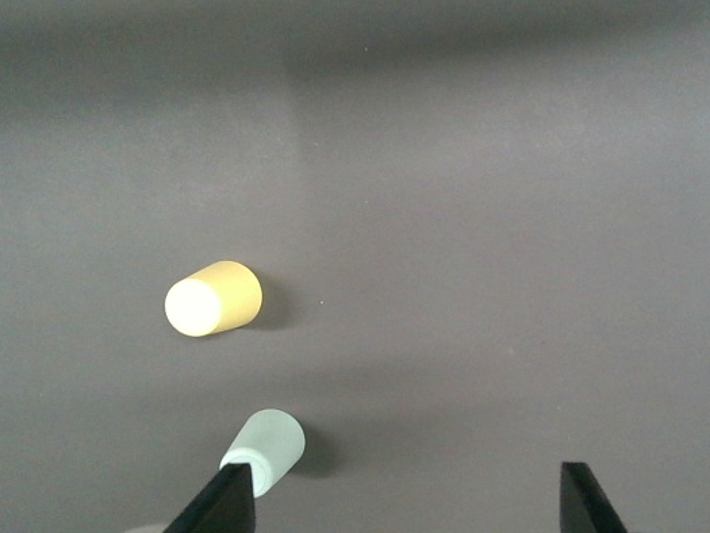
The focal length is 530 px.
**Compared to 100 mm, is the yellow cup wider? Write 1 for yes and 0 for no.**
0

**How long do you think the yellow cup is (millimetres)? Roughly is fine. Just the number.**
104

**The yellow cup is how far from the camera (millimetres)? Roughly is fine. Just the number.**
510

